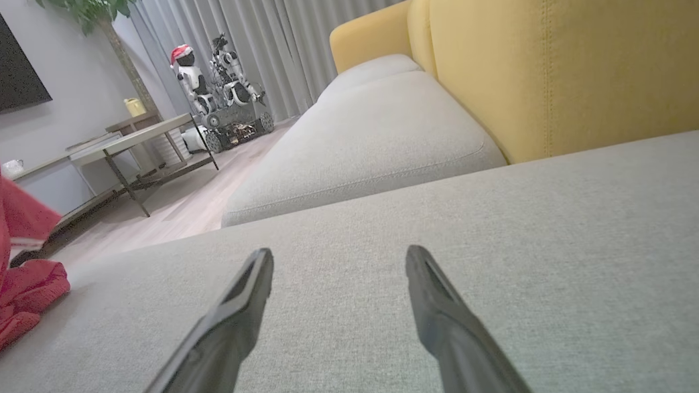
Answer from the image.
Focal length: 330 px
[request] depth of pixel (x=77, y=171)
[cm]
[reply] 221 cm
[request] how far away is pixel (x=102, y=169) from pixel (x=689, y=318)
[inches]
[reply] 119 in
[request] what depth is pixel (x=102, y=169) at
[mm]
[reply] 2405 mm
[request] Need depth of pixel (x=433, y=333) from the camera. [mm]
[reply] 79 mm
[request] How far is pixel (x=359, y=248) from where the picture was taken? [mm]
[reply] 296 mm
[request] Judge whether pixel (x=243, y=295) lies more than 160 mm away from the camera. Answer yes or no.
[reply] no
